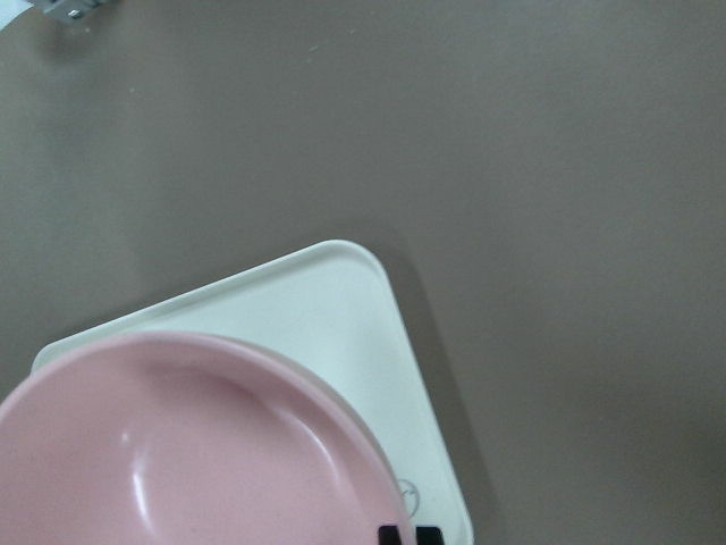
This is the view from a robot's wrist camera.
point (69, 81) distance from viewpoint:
0.403 m
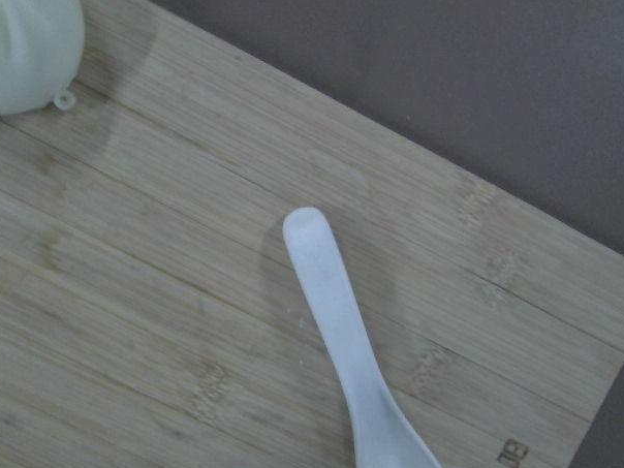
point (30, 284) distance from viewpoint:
0.178 m
